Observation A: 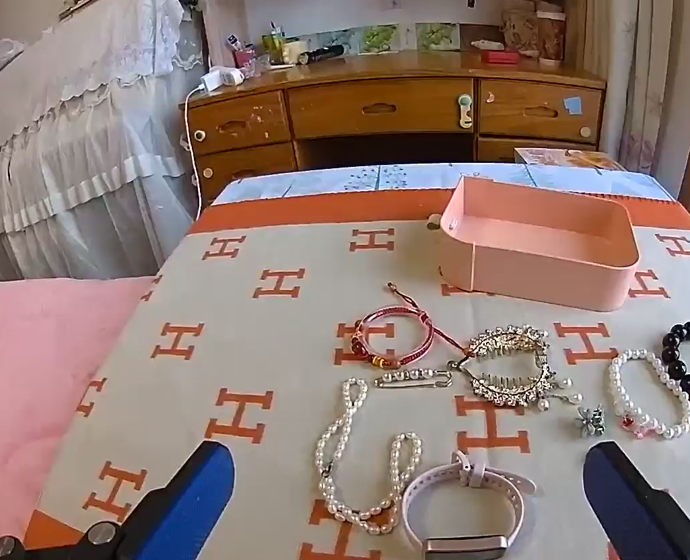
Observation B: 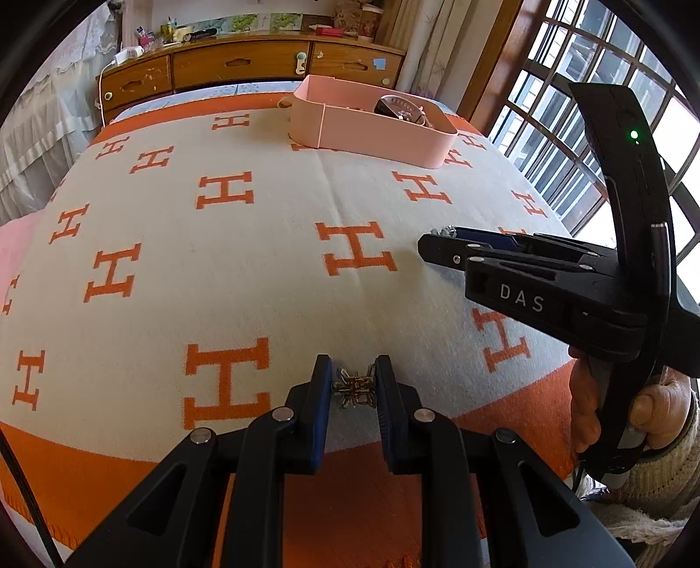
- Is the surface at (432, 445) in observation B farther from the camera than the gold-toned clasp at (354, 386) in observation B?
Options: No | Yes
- No
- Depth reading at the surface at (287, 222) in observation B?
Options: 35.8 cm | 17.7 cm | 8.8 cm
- 17.7 cm
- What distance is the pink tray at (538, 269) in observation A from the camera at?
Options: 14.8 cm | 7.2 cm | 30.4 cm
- 30.4 cm
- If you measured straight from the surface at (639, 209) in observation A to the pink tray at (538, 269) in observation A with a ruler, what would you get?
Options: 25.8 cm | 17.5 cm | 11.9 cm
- 25.8 cm
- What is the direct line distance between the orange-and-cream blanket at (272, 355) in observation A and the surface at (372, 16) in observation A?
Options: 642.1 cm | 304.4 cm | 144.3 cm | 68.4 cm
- 144.3 cm
